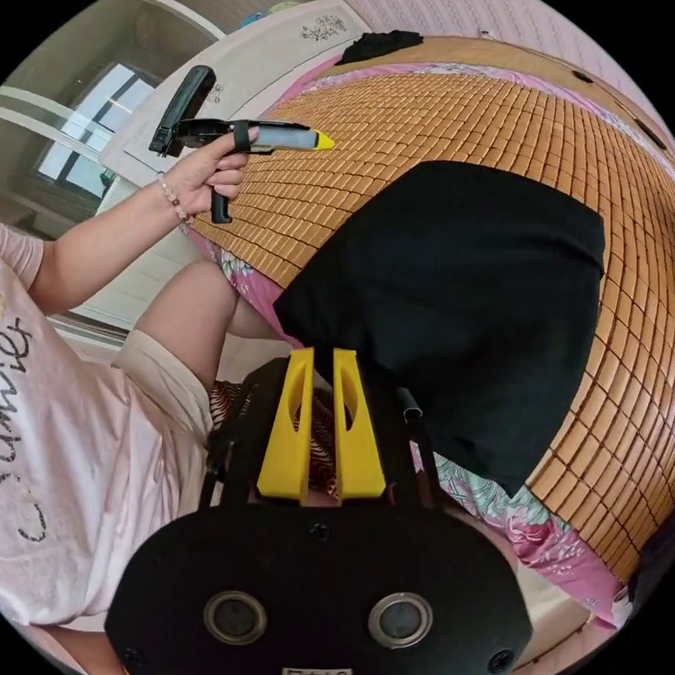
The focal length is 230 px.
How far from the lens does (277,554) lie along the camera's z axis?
0.115ft

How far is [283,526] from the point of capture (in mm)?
41

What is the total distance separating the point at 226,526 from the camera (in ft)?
0.13

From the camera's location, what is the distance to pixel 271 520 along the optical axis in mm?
42

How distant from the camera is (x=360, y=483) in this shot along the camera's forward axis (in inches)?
2.30

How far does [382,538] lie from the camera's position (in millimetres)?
40

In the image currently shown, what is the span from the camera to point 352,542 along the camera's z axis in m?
0.04

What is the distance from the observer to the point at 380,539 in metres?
0.04
